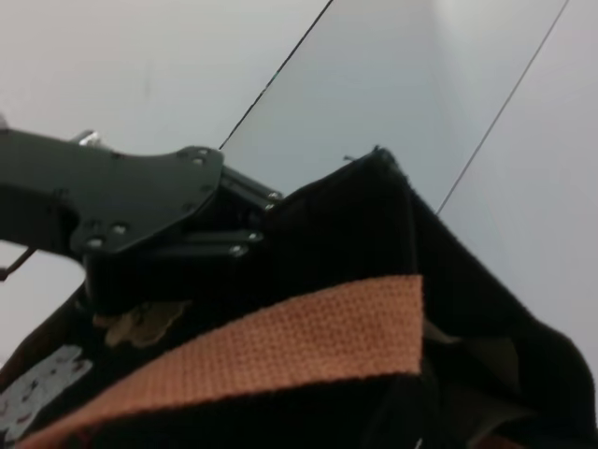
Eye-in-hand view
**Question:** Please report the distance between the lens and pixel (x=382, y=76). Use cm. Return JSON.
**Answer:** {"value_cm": 77.2}

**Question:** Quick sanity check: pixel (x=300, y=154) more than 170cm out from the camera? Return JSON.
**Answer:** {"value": false}

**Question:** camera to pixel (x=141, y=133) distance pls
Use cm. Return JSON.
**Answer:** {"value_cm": 78.5}

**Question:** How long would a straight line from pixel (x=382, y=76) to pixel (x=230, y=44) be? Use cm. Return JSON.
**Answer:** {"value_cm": 22.8}

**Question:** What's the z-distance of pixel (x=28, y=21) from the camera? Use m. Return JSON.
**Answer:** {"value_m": 0.650}

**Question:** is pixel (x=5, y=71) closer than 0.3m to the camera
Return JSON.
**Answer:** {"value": false}

